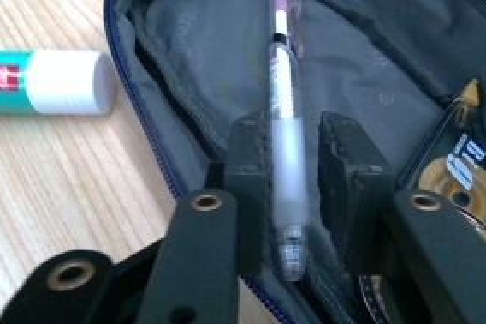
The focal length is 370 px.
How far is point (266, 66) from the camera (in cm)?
16.3
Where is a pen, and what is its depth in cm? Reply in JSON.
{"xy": [290, 194], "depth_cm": 10.1}
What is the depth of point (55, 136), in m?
0.15
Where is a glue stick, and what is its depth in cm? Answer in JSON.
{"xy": [48, 83], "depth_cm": 14.0}
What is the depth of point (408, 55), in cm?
16.6
